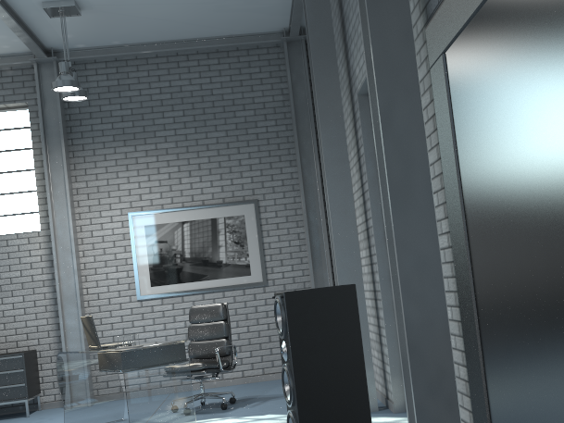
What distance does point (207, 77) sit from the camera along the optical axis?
977 cm

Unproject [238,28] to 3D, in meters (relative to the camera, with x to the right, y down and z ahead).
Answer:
(-0.48, -2.05, 9.35)

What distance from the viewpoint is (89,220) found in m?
9.57

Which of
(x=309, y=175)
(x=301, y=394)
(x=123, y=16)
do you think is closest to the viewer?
(x=301, y=394)

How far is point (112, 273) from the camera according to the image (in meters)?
9.52

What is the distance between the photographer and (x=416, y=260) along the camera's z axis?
3693mm

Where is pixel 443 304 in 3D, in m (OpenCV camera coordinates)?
(0.73, 0.42, 3.68)

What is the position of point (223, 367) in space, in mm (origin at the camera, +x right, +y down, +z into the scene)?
(-545, 1461, 7707)

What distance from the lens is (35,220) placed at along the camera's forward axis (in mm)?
9747

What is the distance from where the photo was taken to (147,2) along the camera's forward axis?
828 cm

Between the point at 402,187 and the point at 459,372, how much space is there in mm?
992

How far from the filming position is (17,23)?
820 cm

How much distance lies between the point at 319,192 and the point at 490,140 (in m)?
8.54

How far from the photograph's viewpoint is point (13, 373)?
29.1 ft

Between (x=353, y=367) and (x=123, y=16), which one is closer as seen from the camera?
(x=353, y=367)

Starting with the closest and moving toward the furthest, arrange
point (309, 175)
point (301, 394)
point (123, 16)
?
1. point (301, 394)
2. point (123, 16)
3. point (309, 175)

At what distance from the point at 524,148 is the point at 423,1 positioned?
330 cm

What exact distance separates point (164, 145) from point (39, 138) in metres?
1.41

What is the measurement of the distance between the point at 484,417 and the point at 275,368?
8.56 meters

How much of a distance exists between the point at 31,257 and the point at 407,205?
22.1 ft

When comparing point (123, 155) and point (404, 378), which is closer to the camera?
point (404, 378)

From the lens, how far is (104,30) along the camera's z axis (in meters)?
8.98

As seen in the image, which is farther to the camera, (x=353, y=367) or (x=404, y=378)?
(x=404, y=378)
